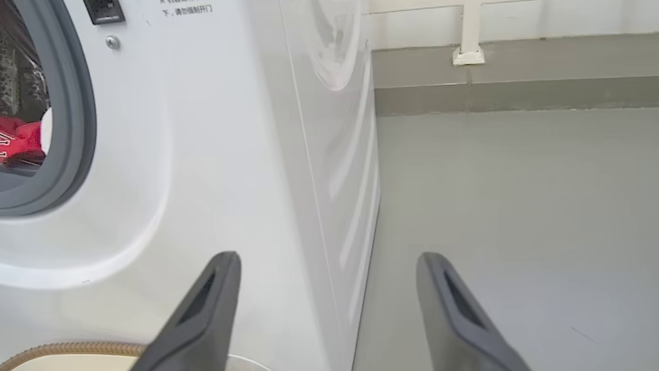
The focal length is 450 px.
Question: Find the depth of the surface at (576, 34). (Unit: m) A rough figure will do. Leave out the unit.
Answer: 1.07

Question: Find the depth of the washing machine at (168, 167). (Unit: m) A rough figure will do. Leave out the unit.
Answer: 0.29

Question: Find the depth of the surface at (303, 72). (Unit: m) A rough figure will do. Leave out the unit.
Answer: 0.31

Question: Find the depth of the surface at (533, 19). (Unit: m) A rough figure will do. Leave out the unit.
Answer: 1.07

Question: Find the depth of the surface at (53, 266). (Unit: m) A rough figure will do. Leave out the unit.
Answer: 0.41

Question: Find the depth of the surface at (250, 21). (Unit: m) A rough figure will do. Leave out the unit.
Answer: 0.23

